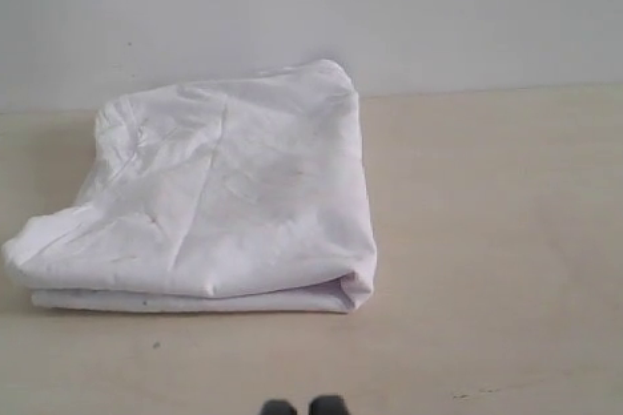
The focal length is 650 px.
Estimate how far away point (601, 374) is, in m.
0.345
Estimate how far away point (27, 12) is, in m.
0.625
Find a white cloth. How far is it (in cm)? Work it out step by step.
Position in the image: (222, 197)
Edge pixels: (30, 221), (363, 182)
Apparent size = sqrt((363 - 30)^2 + (221 - 182)^2) = 335 px
Actual size ≈ 22.6 cm
Depth = focal length * actual size / apparent size = 650 * 22.6 / 335 = 43.9 cm
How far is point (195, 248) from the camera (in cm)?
42.0
